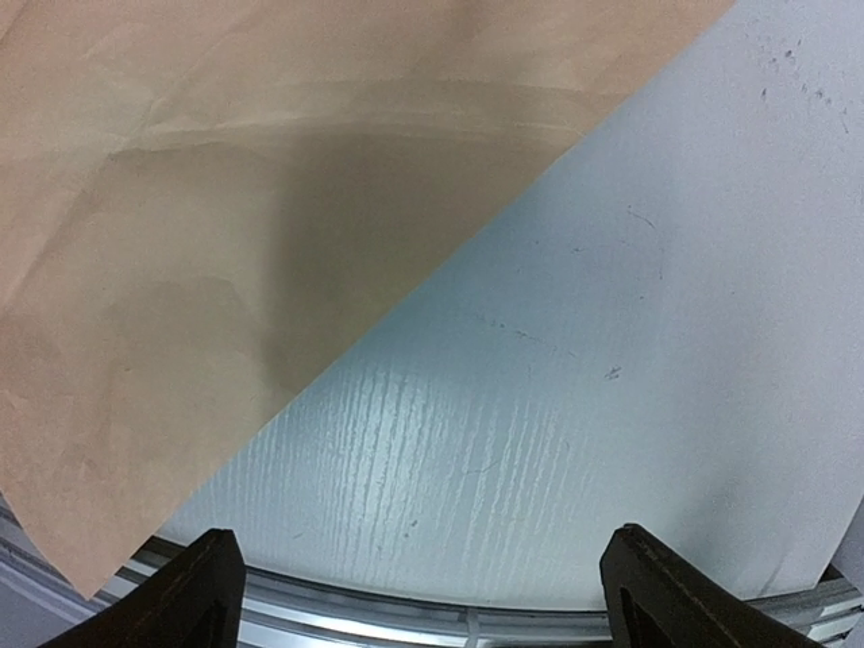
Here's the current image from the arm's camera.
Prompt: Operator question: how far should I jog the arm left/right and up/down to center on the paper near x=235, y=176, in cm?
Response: left 7.4 cm, up 6.6 cm

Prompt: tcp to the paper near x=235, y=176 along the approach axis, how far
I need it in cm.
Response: 11.2 cm

